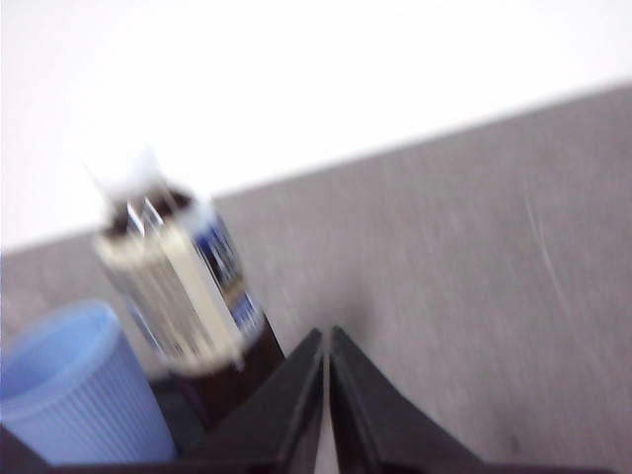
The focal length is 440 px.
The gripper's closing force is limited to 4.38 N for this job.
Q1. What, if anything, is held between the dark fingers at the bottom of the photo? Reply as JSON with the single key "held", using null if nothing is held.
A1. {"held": null}

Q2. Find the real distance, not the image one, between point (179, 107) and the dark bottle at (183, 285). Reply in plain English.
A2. I get 51 cm.

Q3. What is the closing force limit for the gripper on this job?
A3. The gripper's closing force limit is 4.38 N.

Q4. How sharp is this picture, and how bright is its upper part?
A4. The picture is blurry, and its upper part is washed out to white.

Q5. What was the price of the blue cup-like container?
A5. Can't tell from the photo.

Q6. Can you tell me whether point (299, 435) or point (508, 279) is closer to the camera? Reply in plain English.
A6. That would be point (299, 435).

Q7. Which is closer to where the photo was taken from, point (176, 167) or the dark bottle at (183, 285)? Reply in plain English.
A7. The dark bottle at (183, 285), I think.

